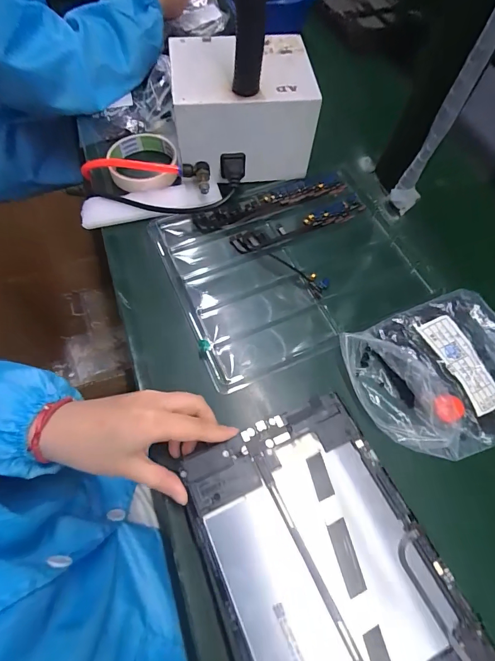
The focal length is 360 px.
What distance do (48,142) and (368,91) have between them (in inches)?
25.36

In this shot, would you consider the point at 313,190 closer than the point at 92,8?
Yes

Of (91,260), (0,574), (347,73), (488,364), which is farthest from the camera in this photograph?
(91,260)

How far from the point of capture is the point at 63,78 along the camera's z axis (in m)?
0.468

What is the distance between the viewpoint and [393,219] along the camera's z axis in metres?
0.440

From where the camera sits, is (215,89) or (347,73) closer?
(215,89)

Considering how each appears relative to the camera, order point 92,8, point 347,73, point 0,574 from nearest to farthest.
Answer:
point 0,574, point 92,8, point 347,73

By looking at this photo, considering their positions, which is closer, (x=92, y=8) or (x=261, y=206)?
(x=261, y=206)

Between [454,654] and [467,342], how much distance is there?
0.248 m

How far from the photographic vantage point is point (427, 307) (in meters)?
0.377

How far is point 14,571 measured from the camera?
242 mm

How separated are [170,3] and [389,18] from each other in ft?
1.364

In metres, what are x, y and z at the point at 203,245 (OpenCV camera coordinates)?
(-0.051, -0.098, 0.415)

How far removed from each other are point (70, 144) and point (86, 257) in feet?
1.071

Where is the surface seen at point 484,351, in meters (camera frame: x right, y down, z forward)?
(0.241, 0.021, 0.364)

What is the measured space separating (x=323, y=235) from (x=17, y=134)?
0.530m

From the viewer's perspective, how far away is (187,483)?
0.276 m

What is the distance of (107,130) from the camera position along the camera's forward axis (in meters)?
0.495

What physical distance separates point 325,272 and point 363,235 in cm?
7.3

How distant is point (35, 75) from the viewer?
17.63 inches

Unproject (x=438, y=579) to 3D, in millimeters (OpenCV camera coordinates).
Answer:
(133, 173, 250)

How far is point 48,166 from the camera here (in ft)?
2.016

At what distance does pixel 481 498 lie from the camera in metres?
0.583
